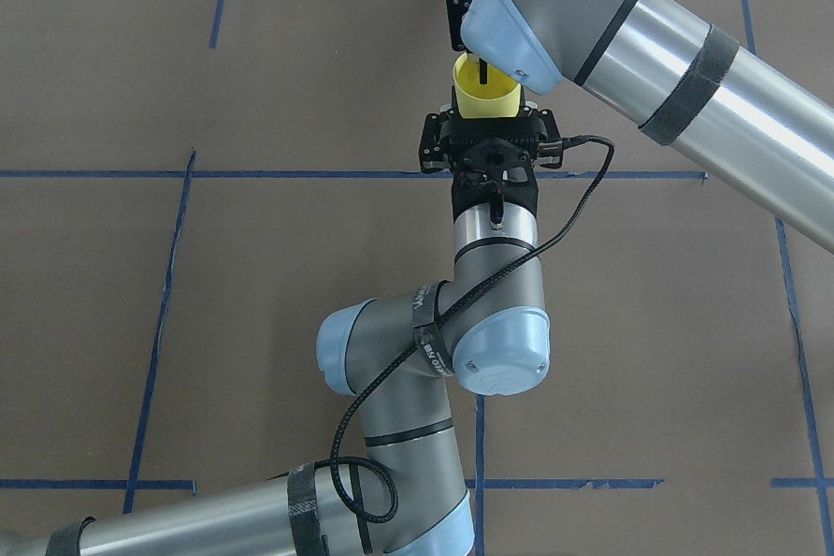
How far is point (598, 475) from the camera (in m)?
0.762
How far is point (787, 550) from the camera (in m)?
0.735
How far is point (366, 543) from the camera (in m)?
0.507
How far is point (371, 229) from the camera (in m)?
0.867
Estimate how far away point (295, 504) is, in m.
0.500
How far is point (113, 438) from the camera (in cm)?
76.7
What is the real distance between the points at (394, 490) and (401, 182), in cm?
47.7
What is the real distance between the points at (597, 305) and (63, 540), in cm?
58.7
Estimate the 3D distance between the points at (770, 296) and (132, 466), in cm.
80.4
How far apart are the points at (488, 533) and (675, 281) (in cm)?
38.6
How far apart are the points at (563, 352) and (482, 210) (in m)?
0.314
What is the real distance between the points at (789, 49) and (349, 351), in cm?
80.7
